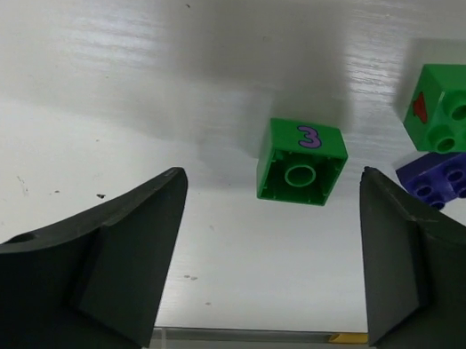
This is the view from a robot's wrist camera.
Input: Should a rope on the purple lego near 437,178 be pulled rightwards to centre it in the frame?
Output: No.
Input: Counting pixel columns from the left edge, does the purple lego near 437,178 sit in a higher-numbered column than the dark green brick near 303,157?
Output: Yes.
